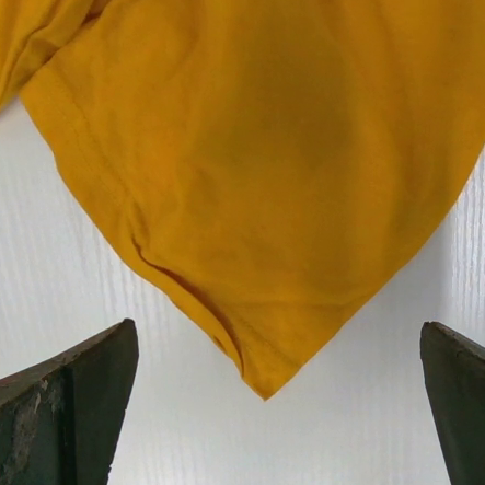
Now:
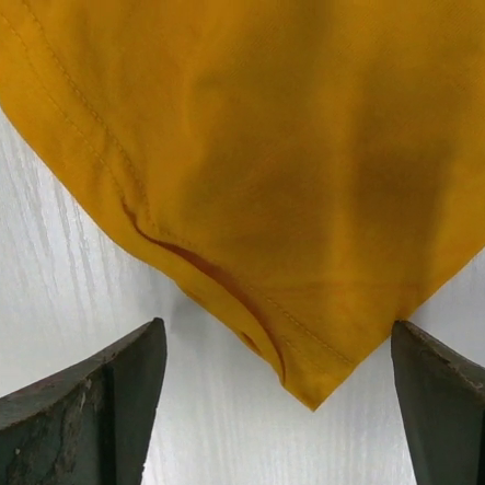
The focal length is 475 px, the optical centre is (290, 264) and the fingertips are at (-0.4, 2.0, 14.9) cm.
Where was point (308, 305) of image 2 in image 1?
[262, 318]
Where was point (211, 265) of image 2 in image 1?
[193, 285]
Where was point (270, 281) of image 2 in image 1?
[235, 300]
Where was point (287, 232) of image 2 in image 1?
[246, 264]
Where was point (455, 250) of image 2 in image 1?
[364, 283]
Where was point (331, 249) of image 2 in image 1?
[277, 277]
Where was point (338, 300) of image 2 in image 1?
[284, 316]
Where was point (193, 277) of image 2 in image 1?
[180, 294]
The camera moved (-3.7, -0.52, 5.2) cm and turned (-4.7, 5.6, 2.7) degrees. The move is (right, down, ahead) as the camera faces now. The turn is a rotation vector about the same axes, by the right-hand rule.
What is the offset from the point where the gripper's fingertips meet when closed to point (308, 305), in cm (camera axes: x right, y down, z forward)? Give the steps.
In image 1: (262, 318)
Lens distortion: small
Without the rotation = (262, 318) rotated by (4.7, -5.6, -2.7) degrees = (217, 282)
Shift in x = 217 − 308 = -91 px
Pixels from centre = 217 − 290 = -73 px
Depth = (focal length × move right − pixels from centre × move ahead) / shift = (475 × (-3.7) − (-73) × 5.2) / (-91) = (-1757.5 − (-379.6)) / (-91) = -1377.9 / (-91) = 15.1 cm
Right of the camera = (x − centre x) × depth / focal length = (308 − 290) × 15.1 / 475 = 0.6 cm
Down from the camera = (y − centre y) × depth / focal length = (305 − 264) × 15.1 / 475 = 1.3 cm
From the fingertips = (right, down, depth) − fingertips = (0.6, 1.3, 15.1) − (-0.4, 2.0, 14.9) = (1.0, -0.7, 0.2) cm
Between the fingers? maybe
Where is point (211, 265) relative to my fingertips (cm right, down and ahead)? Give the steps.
In image 1: (193, 285)
Lens distortion: small
Without the rotation = (193, 285) rotated by (4.7, -5.6, -2.7) degrees = (144, 252)
Shift in x = 144 − 211 = -67 px
Pixels from centre = 144 − 290 = -146 px
Depth = (focal length × move right − pixels from centre × move ahead) / shift = (475 × (-3.7) − (-146) × 5.2) / (-67) = (-1757.5 − (-759.2)) / (-67) = -998.3 / (-67) = 14.9 cm
Right of the camera = (x − centre x) × depth / focal length = (211 − 290) × 14.9 / 475 = -2.5 cm
Down from the camera = (y − centre y) × depth / focal length = (265 − 264) × 14.9 / 475 = 0.0 cm
From the fingertips = (right, down, depth) − fingertips = (-2.5, 0.0, 14.9) − (-0.4, 2.0, 14.9) = (-2.1, -2.0, 0.0) cm
Between the fingers? no
